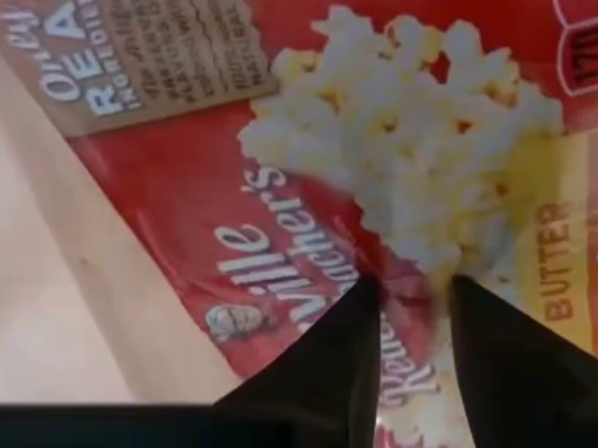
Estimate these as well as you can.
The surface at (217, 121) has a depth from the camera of 9 cm.
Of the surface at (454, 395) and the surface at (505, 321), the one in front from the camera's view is the surface at (505, 321).
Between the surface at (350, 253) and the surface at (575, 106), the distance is 5 cm.
